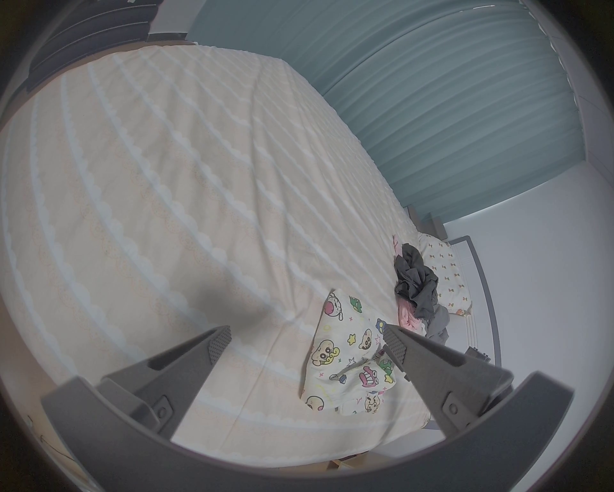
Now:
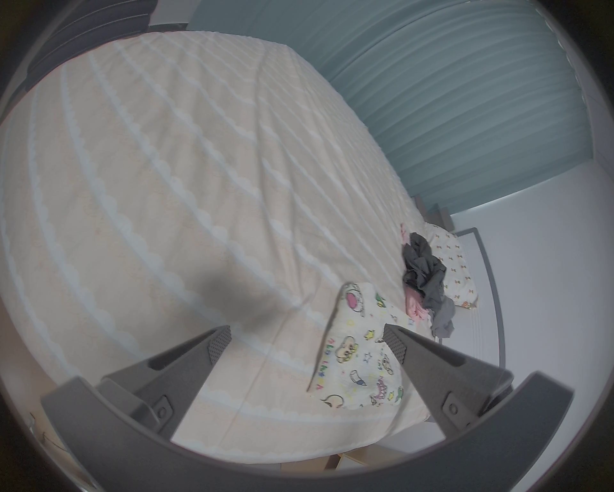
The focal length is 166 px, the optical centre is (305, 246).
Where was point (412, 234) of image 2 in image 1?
[404, 246]
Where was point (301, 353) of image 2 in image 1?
[295, 364]
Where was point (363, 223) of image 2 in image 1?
[355, 238]
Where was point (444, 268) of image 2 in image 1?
[436, 278]
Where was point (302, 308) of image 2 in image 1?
[295, 322]
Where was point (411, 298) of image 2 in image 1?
[403, 308]
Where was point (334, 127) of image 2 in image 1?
[327, 144]
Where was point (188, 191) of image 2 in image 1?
[189, 215]
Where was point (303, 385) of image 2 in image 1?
[297, 393]
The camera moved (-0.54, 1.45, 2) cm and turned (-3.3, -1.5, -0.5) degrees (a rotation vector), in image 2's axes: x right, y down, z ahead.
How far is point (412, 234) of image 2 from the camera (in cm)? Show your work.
Same point in image 1: (404, 246)
Lens distortion: too large to triangulate
Depth by eye ≈ 77.0 cm
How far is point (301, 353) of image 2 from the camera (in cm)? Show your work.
Same point in image 1: (295, 364)
Lens distortion: too large to triangulate
Depth by eye ≈ 21.7 cm
